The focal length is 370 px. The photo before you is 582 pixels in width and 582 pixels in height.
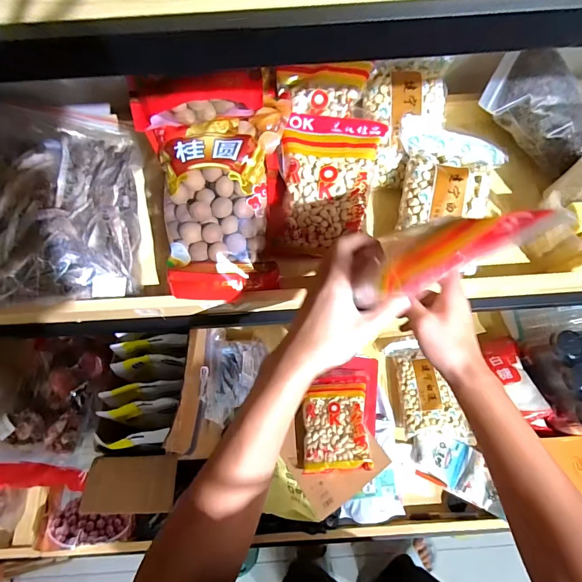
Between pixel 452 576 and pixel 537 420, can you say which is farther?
pixel 452 576

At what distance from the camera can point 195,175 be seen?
471 mm

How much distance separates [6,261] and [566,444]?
0.959m

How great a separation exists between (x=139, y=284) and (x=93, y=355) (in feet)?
0.917

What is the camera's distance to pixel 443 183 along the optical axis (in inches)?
19.91

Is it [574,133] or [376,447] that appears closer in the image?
[574,133]

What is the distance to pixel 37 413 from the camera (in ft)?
2.160

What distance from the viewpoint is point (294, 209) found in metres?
0.529

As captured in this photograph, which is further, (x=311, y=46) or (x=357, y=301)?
(x=357, y=301)

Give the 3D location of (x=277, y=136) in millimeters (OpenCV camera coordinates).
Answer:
(-18, -210, 505)

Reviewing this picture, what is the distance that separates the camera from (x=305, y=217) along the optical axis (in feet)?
1.738

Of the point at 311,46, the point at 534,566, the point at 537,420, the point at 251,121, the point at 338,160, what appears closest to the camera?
the point at 311,46

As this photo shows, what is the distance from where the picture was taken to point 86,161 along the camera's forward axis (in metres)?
0.521

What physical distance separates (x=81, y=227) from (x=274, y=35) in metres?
0.346

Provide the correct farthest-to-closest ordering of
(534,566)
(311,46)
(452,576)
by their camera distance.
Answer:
(452,576), (534,566), (311,46)

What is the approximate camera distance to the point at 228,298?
491 mm

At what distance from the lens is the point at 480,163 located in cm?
52.1

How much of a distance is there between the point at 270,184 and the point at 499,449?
1.397 ft

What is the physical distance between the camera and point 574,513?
0.295 metres

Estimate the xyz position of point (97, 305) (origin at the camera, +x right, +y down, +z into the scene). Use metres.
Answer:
(-0.267, 0.020, 0.514)

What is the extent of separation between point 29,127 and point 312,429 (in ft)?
2.308

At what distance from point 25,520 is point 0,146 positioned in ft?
2.278

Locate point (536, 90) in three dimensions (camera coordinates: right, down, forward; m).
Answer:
(0.334, -0.272, 0.506)
